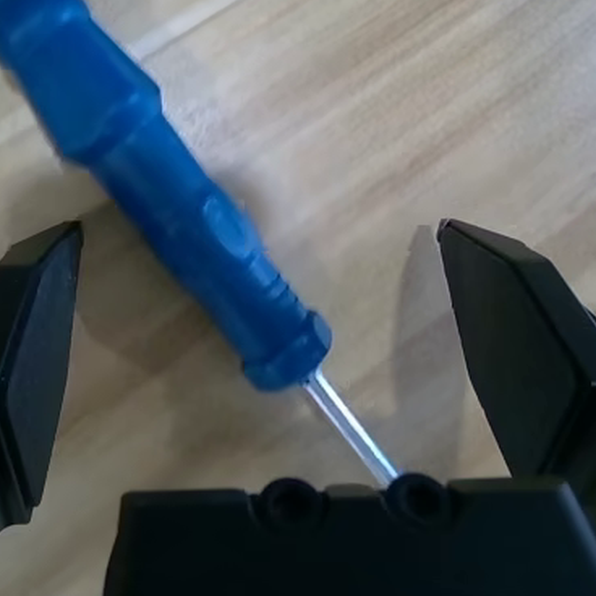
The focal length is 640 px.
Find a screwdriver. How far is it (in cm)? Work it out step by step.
Location: (149, 185)
Endpoints: (159, 259), (237, 204)
Size in pixels = √((237 - 159)² + (259 - 204)²) = 95 px
Real size ≈ 1.8 cm
Distance = focal length · real size / size in pixels = 640 · 1.8 / 95 = 12.1 cm
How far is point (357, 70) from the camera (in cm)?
14.0
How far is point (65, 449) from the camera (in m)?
0.130
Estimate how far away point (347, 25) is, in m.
0.140
